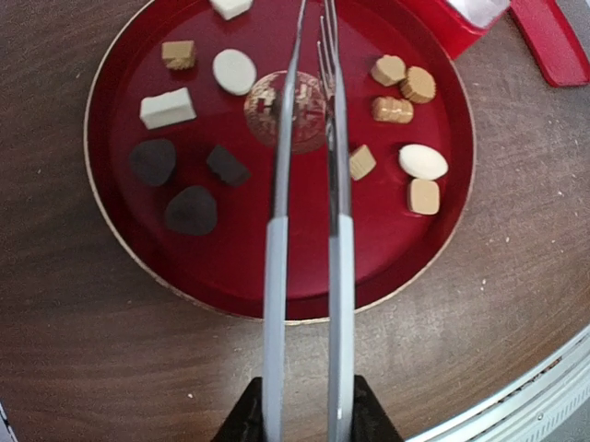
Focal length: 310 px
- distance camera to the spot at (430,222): 9 inches
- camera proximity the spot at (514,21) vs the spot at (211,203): the spot at (211,203)
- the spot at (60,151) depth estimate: 7 inches
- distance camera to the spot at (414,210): 9 inches
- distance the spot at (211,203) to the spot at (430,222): 6 inches
